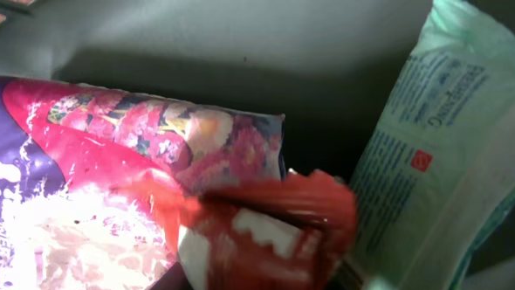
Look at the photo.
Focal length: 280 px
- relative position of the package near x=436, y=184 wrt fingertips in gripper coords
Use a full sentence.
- For the jaws to reach the package near x=436, y=184, they need to travel 5.6 cm to the right, 3.0 cm up and 0.2 cm back.
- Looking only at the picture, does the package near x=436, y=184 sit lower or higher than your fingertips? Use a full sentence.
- In the picture, the package near x=436, y=184 appears higher than the fingertips.
